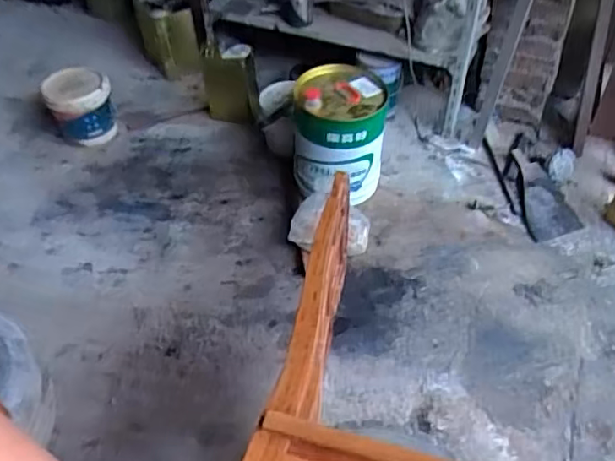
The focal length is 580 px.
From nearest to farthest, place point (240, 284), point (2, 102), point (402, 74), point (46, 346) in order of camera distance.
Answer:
point (46, 346) < point (240, 284) < point (402, 74) < point (2, 102)

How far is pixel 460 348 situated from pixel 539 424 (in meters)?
0.245

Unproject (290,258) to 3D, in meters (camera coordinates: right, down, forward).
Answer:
(-0.047, 0.078, 1.593)

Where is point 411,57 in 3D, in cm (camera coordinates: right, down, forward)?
(31.5, -52.1, 172.9)

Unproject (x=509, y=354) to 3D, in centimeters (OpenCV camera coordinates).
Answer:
(49.5, 30.3, 139.1)

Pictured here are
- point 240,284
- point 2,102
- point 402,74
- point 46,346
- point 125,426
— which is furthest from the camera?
point 2,102

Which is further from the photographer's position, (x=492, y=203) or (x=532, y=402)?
(x=492, y=203)

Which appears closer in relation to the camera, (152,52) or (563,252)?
(563,252)

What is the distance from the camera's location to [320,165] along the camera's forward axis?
1601 mm

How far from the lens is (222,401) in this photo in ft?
4.400

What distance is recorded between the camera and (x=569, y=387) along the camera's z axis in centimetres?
133.5

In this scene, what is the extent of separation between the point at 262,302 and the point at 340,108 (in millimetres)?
551

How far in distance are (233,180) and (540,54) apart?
3.219 ft

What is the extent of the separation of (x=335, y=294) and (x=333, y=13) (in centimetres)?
101.9

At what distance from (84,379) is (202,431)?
1.062 ft

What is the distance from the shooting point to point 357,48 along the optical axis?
180.2 cm

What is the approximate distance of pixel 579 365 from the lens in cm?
137.0

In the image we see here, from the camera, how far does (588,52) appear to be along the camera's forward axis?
5.660ft

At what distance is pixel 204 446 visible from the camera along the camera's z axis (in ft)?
4.169

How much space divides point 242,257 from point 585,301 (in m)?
0.928

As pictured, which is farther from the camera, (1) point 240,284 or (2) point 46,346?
(1) point 240,284

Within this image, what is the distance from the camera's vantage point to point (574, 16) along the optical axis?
1571 millimetres

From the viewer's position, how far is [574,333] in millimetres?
1419
